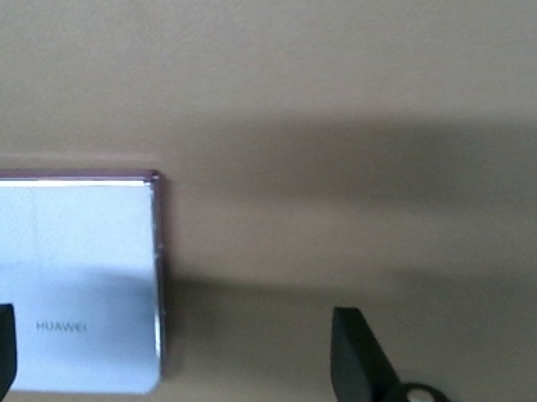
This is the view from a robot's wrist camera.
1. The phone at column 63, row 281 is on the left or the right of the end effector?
Left.
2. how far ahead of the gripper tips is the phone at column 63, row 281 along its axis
37 millimeters.
